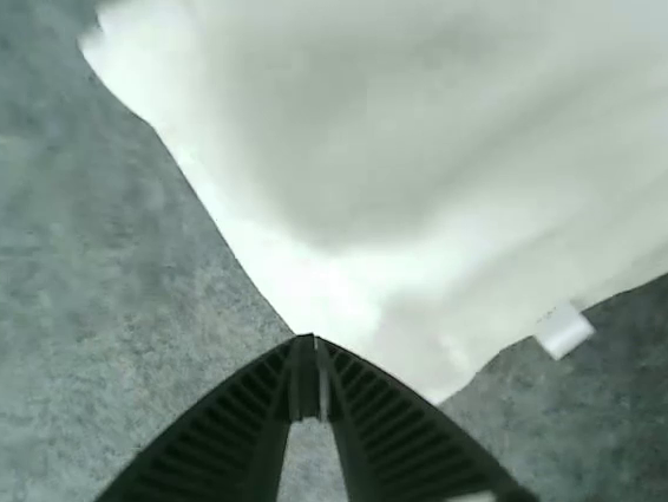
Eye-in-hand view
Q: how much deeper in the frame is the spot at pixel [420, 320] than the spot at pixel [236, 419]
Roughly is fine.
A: approximately 7 centimetres
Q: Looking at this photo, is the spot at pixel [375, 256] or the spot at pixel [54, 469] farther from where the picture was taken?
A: the spot at pixel [54, 469]
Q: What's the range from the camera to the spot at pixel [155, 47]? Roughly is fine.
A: approximately 14 centimetres
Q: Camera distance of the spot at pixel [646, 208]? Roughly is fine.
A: approximately 15 centimetres
